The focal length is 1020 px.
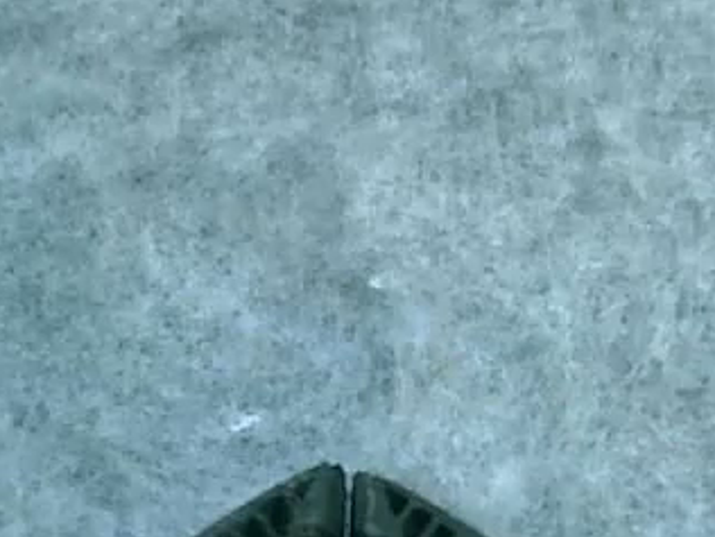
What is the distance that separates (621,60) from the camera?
0.16 m

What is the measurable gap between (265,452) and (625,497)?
0.173ft

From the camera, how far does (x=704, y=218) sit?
0.15m

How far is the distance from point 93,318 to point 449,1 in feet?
0.25

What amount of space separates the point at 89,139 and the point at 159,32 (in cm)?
2.2

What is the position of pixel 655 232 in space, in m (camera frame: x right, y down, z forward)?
(0.046, -0.006, 0.155)

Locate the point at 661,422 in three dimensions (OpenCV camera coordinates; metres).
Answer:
(0.044, 0.022, 0.146)

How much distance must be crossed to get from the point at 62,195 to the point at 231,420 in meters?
0.05

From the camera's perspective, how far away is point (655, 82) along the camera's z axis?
0.16 metres

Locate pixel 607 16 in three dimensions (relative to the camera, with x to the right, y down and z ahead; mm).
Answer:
(41, -41, 167)

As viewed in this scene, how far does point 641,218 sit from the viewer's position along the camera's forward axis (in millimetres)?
156

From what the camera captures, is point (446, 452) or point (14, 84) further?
point (14, 84)

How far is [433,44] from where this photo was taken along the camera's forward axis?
16.9 cm

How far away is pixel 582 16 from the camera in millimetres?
168

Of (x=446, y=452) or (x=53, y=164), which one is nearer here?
(x=446, y=452)

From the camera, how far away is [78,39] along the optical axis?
0.582ft

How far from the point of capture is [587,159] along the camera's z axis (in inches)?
6.29

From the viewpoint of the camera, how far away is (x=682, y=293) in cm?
15.1

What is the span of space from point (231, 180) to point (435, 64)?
3.8 centimetres
